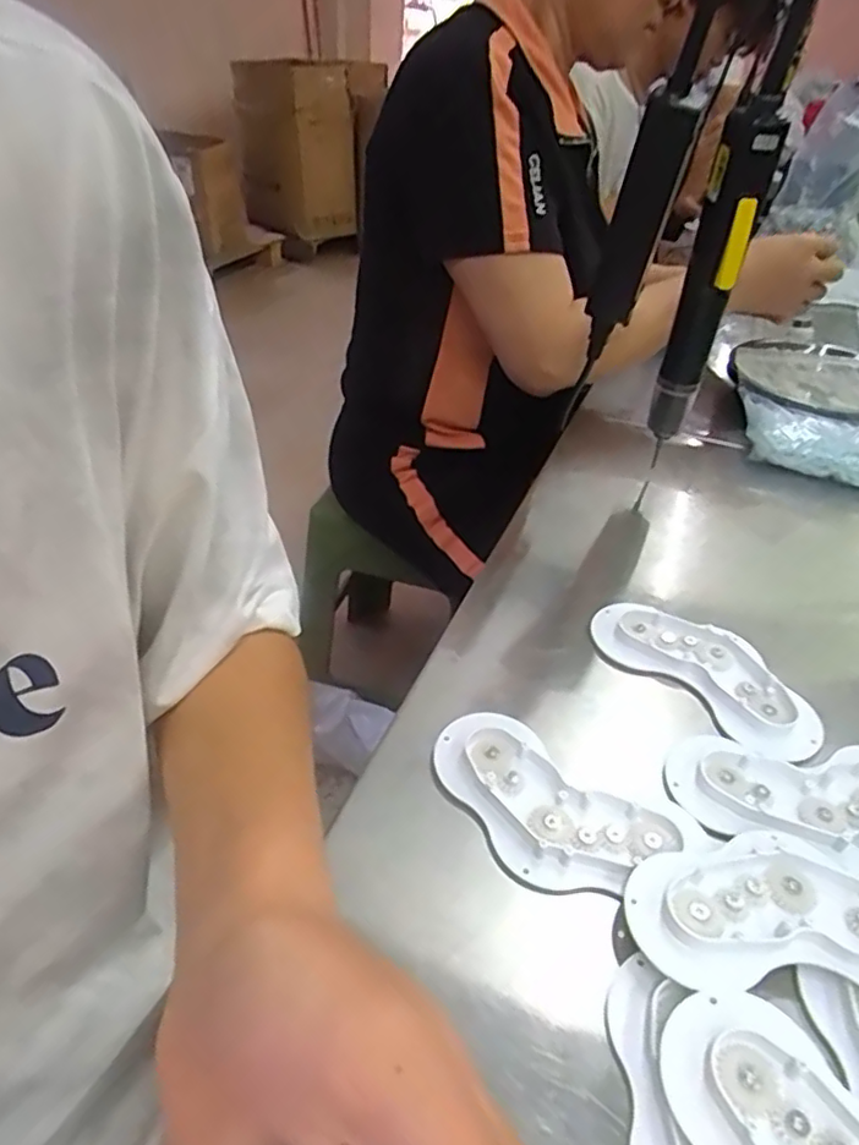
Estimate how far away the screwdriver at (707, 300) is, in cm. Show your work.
Edges: (751, 94), (651, 467)
True size across the line of sight ≈ 29.0 cm
Size in pixels = sqrt((751 - 651)^2 + (467 - 94)^2) = 386 px
Focal length ≈ 710 px
Distance = focal length * true size / size in pixels = 710 * 29.0 / 386 = 53.3 cm
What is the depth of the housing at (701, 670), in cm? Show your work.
Edges: (605, 607), (823, 744)
True size across the line of sight ≈ 16.6 cm
Size in pixels = sqrt((823 - 605)^2 + (744 - 607)^2) = 257 px
Distance = focal length * true size / size in pixels = 710 * 16.6 / 257 = 45.9 cm
